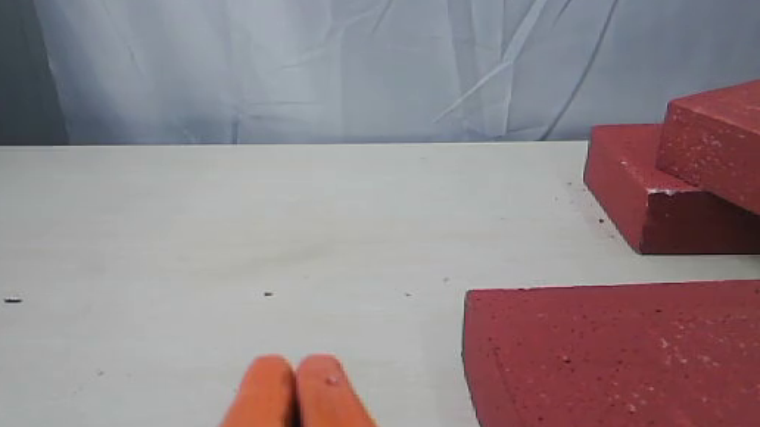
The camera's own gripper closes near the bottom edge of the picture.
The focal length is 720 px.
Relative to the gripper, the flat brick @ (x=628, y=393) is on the right.
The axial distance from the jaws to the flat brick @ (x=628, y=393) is 16.7 centimetres.
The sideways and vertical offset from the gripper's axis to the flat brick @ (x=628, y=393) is 14.5 centimetres right and 10.8 centimetres down.
